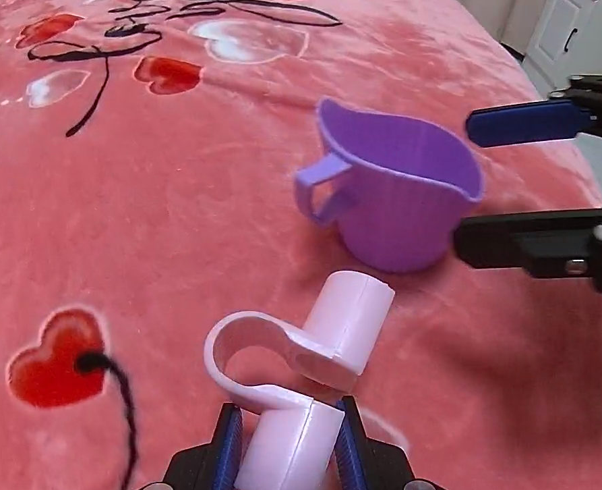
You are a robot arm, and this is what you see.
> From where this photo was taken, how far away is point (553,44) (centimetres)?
131 cm
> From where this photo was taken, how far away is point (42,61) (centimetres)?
31 cm
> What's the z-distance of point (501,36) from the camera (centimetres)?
159 cm
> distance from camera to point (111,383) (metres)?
0.14 m
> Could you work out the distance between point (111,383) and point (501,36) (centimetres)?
205 cm
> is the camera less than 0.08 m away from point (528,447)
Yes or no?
no
